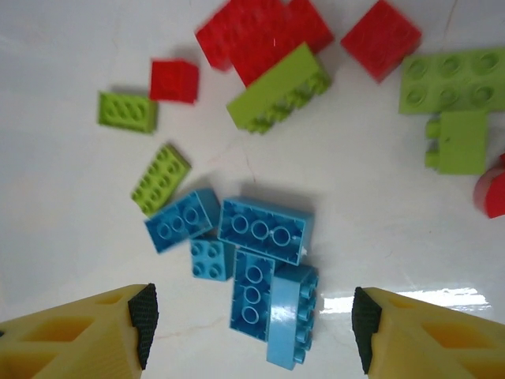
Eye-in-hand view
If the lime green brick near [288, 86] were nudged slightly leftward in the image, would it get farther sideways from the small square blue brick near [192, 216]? no
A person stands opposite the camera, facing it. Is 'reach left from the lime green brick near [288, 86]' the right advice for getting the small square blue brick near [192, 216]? no
